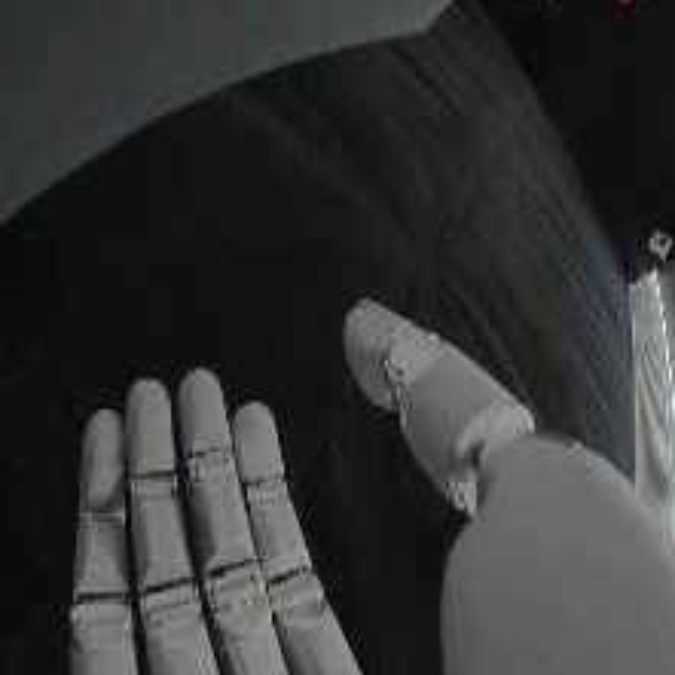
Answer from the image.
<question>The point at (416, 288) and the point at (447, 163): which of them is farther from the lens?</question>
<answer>the point at (447, 163)</answer>
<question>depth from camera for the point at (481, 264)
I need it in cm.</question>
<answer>122 cm</answer>
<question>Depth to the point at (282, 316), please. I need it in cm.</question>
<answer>72 cm</answer>
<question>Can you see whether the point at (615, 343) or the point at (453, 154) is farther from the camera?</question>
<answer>the point at (615, 343)</answer>
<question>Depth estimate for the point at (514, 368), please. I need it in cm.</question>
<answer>120 cm</answer>
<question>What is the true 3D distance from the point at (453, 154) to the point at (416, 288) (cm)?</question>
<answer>52 cm</answer>
